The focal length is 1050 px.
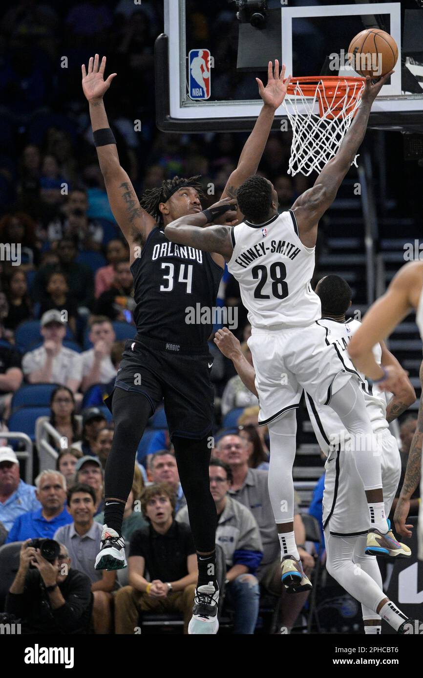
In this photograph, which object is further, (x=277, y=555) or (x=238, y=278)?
(x=277, y=555)

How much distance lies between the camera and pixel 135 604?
8359 millimetres

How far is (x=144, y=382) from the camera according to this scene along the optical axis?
637 cm

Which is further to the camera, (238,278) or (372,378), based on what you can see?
(238,278)

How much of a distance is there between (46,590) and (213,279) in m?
2.86

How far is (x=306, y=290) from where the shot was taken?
649 centimetres

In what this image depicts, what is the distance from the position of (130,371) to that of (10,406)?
16.2 ft

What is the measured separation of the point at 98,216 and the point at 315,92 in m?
7.00

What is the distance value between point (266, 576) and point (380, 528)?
2679 millimetres

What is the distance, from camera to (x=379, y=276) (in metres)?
13.2

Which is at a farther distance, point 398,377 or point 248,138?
point 248,138

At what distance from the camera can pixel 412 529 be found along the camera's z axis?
8.47 m

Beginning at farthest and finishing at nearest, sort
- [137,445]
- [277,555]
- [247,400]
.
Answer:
[247,400] > [277,555] > [137,445]

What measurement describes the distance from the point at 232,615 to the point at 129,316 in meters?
4.37

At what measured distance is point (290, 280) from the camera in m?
6.38

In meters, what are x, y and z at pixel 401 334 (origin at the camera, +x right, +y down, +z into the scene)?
(2.34, -0.05, 12.87)

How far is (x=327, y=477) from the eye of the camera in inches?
267

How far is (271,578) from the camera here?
343 inches

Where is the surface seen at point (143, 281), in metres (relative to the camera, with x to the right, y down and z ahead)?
(-0.43, -0.37, 6.62)

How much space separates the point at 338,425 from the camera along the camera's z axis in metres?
6.69

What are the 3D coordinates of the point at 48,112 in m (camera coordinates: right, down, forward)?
(-2.38, -3.30, 15.23)

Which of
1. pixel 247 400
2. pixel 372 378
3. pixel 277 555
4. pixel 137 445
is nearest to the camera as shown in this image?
pixel 372 378

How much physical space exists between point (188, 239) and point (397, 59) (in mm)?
1884
